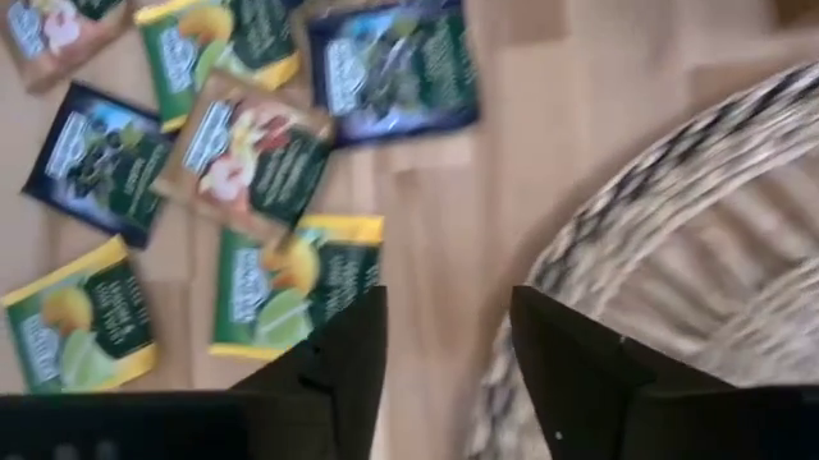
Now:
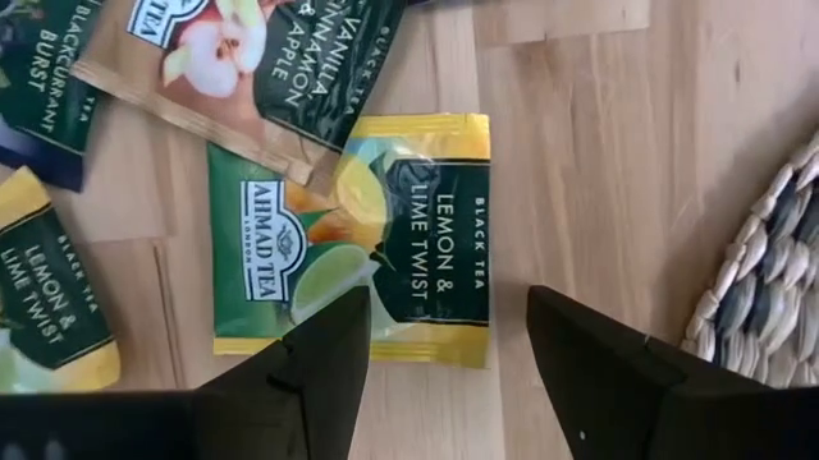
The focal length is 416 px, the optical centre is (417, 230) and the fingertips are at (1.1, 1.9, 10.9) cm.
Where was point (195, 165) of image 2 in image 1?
[211, 237]
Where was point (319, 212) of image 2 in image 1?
[279, 269]
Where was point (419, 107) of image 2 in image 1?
[340, 210]
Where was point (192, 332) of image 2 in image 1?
[199, 339]
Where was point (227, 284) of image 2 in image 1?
[222, 310]
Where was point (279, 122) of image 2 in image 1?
[261, 214]
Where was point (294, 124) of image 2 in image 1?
[269, 216]
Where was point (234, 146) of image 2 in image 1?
[235, 227]
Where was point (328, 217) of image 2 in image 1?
[283, 273]
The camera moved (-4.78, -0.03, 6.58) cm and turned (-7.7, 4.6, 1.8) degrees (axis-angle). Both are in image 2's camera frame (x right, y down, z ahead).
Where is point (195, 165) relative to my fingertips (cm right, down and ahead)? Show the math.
Same point in image 1: (211, 237)
Lens distortion: small
Without the rotation = (211, 237) rotated by (7.7, -4.6, -1.8) degrees = (166, 187)
Parallax in x = 166 - 195 = -29 px
Pixels from centre = 166 - 417 = -251 px
Depth = (focal length * move right - pixels from centre * move ahead) / parallax = (416 * (-4.78) - (-251) * 6.58) / (-29) = (-1988.48 - (-1651.58)) / (-29) = -336.9 / (-29) = 11.6 cm
Right of the camera = (x - centre x) * depth / focal length = (195 - 417) * 11.6 / 416 = -6.2 cm
Down from the camera = (y - centre y) * depth / focal length = (165 - 230) * 11.6 / 416 = -1.8 cm
From the fingertips = (right, down, depth) - fingertips = (-6.2, -1.8, 11.6) - (1.1, 1.9, 10.9) = (-7.3, -3.7, 0.7) cm
Between the fingers? no
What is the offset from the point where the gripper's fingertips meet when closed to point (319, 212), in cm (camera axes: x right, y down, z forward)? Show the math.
Same point in image 1: (279, 269)
Lens distortion: small
Without the rotation = (279, 269) rotated by (7.7, -4.6, -1.8) degrees = (242, 218)
Parallax in x = 242 - 319 = -77 px
Pixels from centre = 242 - 417 = -175 px
Depth = (focal length * move right - pixels from centre * move ahead) / parallax = (416 * (-4.78) - (-175) * 6.58) / (-77) = (-1988.48 - (-1151.5)) / (-77) = -836.98 / (-77) = 10.9 cm
Right of the camera = (x - centre x) * depth / focal length = (319 - 417) * 10.9 / 416 = -2.6 cm
Down from the camera = (y - centre y) * depth / focal length = (212 - 230) * 10.9 / 416 = -0.5 cm
From the fingertips = (right, down, depth) - fingertips = (-2.6, -0.5, 10.9) - (1.1, 1.9, 10.9) = (-3.7, -2.4, 0.0) cm
Between the fingers? no
